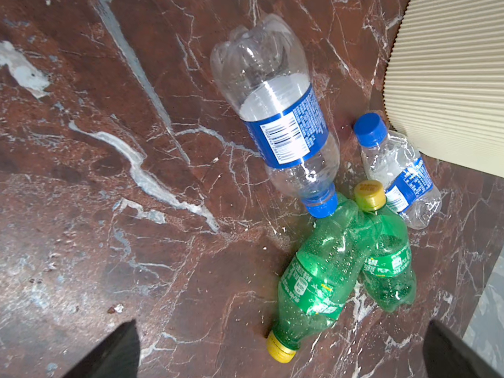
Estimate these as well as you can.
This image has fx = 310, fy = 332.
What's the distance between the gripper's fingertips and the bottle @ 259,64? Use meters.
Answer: 0.144
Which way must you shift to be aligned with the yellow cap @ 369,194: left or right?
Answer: right
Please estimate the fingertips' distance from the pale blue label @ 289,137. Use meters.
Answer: 0.138
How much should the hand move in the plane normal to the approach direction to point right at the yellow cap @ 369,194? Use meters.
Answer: right by 0.093, then down by 0.077
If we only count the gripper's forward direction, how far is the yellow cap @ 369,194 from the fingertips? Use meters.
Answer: 0.204
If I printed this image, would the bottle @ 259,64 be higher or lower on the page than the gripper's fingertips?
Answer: higher
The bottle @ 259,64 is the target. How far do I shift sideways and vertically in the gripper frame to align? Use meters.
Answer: left by 0.011, then up by 0.054
